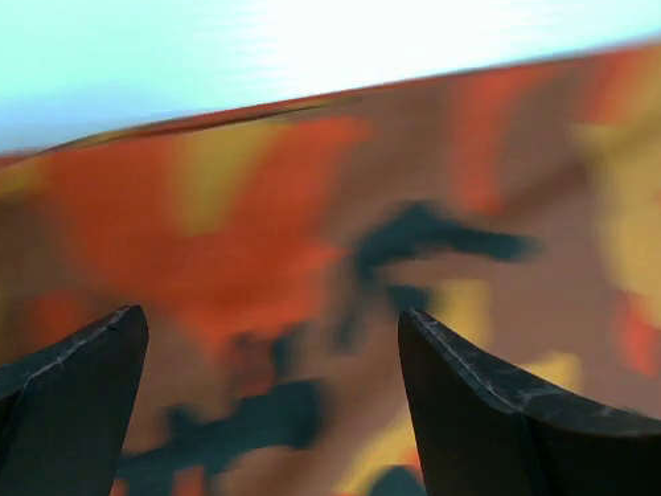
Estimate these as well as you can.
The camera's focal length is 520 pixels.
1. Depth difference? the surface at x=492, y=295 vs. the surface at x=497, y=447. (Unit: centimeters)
Approximately 14.3 cm.
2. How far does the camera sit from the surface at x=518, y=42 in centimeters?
Approximately 19.8 cm.
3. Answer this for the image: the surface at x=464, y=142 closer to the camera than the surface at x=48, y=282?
No.
